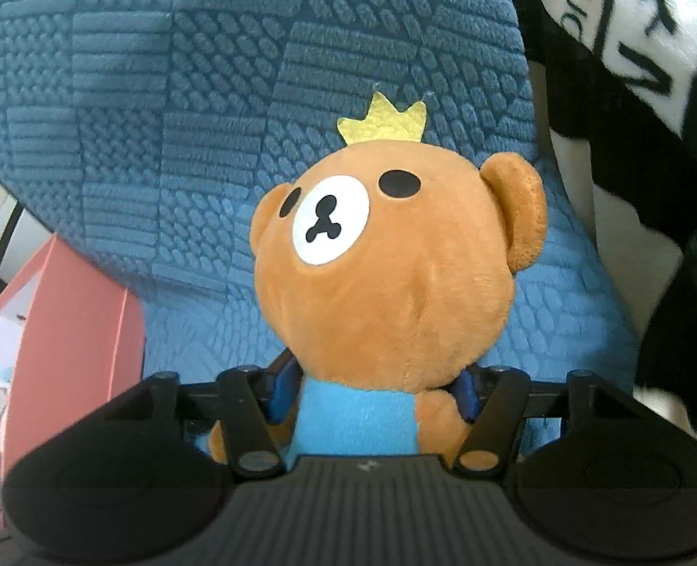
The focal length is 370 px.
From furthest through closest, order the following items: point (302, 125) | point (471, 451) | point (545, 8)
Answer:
1. point (302, 125)
2. point (545, 8)
3. point (471, 451)

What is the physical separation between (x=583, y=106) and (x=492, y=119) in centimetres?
5.8

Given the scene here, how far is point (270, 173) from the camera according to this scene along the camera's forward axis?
0.739 ft

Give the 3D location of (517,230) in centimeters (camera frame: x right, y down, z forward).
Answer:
(4.7, -1.4, 9.9)

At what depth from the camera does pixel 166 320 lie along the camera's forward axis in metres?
0.291

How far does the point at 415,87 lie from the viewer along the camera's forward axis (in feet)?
0.594

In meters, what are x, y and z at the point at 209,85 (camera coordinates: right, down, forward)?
(-0.077, -0.106, 0.177)

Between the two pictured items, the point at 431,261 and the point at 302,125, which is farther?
the point at 302,125

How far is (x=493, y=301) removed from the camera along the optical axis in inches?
3.80

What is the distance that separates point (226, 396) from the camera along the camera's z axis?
83 mm

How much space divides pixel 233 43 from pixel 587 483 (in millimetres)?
214

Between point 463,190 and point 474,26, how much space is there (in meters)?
0.113

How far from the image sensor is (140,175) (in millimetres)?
219

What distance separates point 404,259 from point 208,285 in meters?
0.220

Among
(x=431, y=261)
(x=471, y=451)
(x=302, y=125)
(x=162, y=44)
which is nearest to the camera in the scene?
(x=471, y=451)

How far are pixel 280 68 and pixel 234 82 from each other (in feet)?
0.089

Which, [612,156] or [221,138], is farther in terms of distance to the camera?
[221,138]

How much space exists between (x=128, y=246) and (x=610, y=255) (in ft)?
1.039

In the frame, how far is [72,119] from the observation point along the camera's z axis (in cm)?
17.5

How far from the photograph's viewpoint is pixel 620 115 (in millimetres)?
113

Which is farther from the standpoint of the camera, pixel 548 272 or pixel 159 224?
pixel 159 224

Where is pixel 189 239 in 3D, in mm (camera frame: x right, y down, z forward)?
(-118, -30, 262)

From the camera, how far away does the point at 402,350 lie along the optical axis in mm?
97
